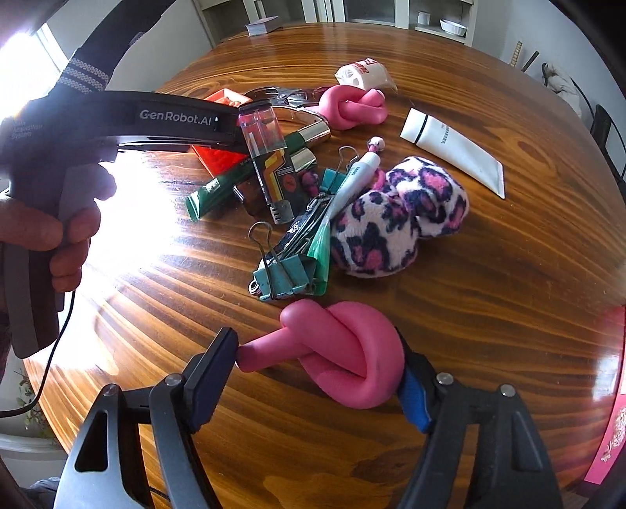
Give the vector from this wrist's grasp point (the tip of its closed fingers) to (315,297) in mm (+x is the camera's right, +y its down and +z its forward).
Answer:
(3, -19, 7)

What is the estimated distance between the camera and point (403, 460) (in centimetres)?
9.5

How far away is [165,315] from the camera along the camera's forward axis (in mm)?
147

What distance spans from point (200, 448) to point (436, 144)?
269 millimetres

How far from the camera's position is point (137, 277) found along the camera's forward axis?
0.532 feet

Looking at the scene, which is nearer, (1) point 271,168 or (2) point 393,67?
(1) point 271,168

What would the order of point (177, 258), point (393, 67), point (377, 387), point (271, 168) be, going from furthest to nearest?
point (393, 67)
point (177, 258)
point (271, 168)
point (377, 387)

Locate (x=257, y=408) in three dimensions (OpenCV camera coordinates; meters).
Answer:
(-0.029, 0.080, 0.118)

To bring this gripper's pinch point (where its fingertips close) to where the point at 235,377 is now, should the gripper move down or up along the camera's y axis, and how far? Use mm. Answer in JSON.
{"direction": "down", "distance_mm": 28}

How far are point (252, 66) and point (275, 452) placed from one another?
46.0cm

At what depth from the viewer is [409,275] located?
0.133 metres

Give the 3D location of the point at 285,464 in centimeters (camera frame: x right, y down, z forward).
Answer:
(-1.2, 11.3, 10.4)

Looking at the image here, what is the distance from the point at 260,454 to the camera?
0.108 meters

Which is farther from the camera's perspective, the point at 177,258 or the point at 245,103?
the point at 177,258

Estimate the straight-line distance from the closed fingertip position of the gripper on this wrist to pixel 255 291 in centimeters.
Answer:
4.0

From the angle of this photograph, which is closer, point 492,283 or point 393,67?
point 492,283

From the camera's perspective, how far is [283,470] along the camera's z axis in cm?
10.2

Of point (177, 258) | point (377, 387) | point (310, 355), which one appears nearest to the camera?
point (377, 387)

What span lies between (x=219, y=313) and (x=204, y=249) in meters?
0.049

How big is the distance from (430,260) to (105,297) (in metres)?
0.265

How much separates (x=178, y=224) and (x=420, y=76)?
1.090 ft

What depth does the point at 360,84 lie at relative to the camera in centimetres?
17.9

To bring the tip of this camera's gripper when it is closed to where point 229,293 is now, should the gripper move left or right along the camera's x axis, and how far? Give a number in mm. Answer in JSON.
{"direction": "left", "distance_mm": 50}

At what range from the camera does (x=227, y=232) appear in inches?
6.34

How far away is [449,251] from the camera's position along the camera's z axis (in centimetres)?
13.4

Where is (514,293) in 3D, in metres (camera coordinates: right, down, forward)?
(0.139, 0.018, 0.116)

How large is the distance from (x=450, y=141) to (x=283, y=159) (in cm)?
12.7
